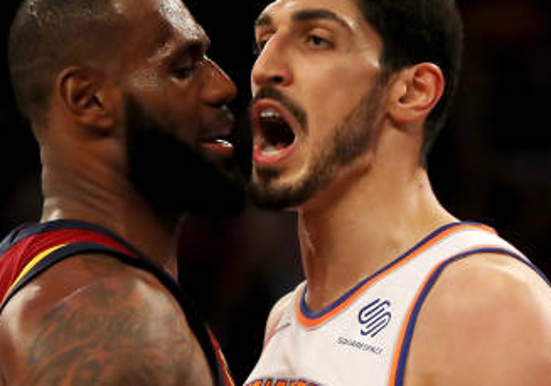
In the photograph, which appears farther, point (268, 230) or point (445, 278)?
point (268, 230)

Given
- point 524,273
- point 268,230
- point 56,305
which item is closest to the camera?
point 56,305

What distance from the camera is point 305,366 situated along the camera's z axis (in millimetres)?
5922

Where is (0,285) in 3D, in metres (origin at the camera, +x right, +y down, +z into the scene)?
(-0.51, 0.17, 5.08)

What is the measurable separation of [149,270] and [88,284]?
0.29m

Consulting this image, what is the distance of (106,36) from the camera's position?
542cm

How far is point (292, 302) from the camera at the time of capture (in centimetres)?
659

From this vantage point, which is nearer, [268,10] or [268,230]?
[268,10]

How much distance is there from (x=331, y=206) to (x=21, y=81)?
0.95 metres

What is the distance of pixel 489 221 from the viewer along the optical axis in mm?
14390

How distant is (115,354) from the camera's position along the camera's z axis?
4433 millimetres

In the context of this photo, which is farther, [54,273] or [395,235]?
[395,235]

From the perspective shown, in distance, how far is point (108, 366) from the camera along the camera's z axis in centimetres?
441

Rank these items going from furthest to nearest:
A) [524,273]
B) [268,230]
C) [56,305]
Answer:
[268,230], [524,273], [56,305]

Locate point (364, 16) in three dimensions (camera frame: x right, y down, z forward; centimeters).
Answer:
(20, -40, 613)

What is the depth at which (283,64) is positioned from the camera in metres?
6.17

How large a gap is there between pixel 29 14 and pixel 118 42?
0.75ft

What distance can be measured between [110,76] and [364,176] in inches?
36.8

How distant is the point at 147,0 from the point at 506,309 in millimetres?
979

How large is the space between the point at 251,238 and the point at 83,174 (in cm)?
828

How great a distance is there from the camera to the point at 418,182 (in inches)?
245

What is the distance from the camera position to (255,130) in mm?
6381

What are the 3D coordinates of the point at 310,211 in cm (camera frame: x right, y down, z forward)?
(8, 4, 631)
